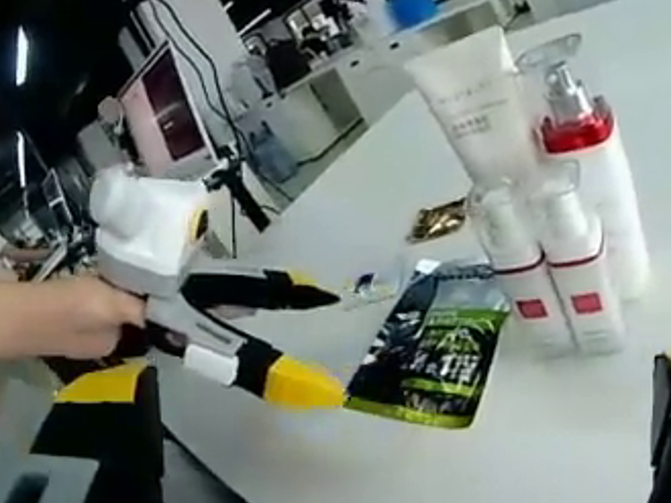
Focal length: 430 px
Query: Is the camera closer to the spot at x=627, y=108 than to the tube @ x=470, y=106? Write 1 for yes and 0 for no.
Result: 0
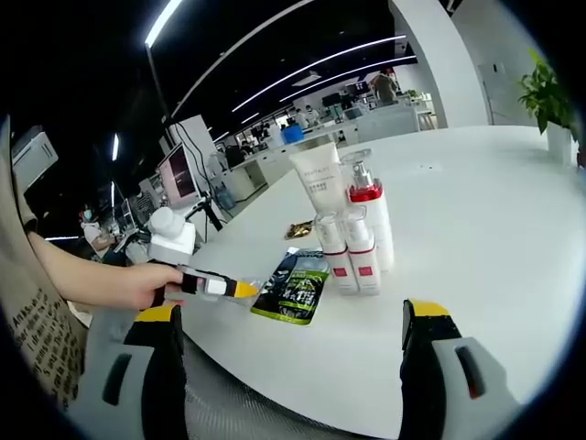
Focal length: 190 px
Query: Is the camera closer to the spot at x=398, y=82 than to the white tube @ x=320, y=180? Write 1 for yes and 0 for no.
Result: 0
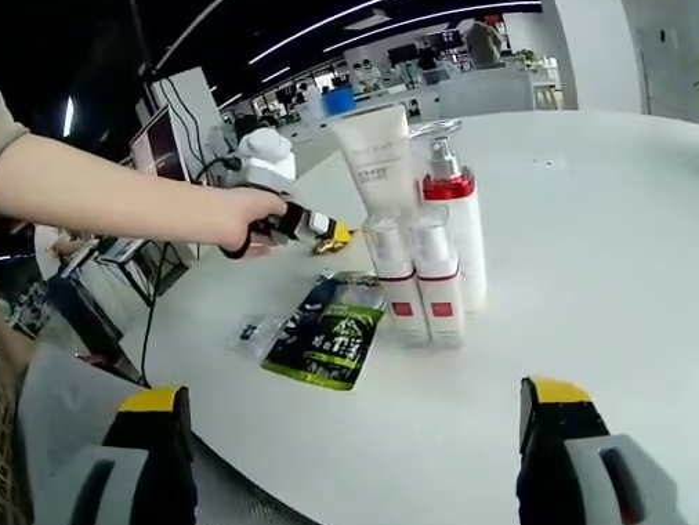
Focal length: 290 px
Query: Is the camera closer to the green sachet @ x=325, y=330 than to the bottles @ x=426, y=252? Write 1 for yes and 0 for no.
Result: 0
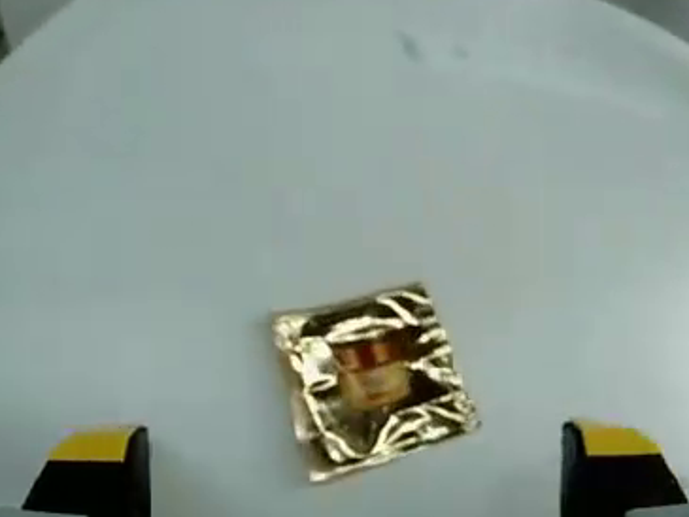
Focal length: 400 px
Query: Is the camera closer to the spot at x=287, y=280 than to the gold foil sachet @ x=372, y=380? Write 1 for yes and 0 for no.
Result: 0
